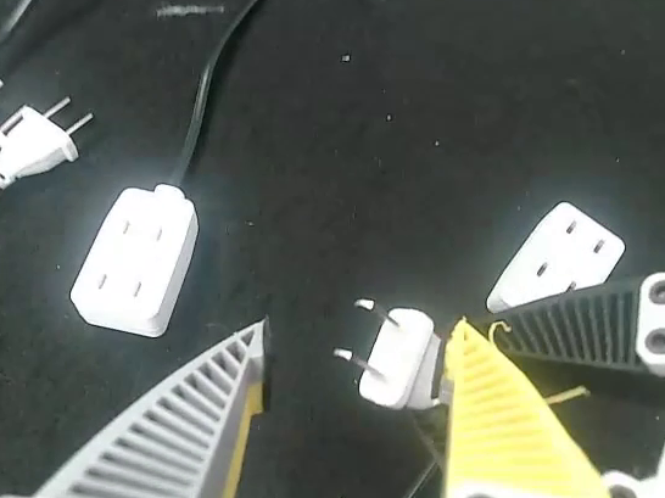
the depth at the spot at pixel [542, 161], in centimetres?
25.4 centimetres
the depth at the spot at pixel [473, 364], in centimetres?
10.7 centimetres
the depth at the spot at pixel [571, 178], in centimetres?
25.2 centimetres
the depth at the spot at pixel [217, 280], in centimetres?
21.0 centimetres
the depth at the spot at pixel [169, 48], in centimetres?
26.0 centimetres
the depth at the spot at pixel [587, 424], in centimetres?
20.2 centimetres
